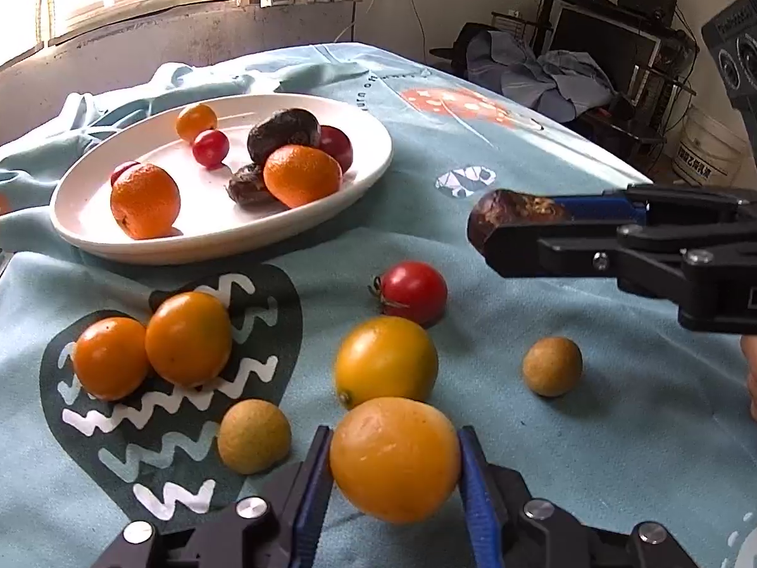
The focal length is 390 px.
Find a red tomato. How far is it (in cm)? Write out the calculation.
Location: (412, 291)
Edges: (376, 278), (446, 303)
Span in the image = √((446 - 376)² + (303 - 278)²) = 74 px
Real span ≈ 3.4 cm
Depth = focal length × real span / span in the image = 390 × 3.4 / 74 = 17.9 cm
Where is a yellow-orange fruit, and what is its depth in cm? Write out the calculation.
Location: (394, 458)
Edges: (330, 442), (459, 477)
Span in the image = √((459 - 330)² + (477 - 442)²) = 134 px
Real span ≈ 3.7 cm
Depth = focal length × real span / span in the image = 390 × 3.7 / 134 = 10.8 cm
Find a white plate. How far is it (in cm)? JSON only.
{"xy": [330, 201], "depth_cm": 18.6}
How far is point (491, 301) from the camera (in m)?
0.190
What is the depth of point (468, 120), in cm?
35.4
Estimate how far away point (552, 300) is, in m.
0.187
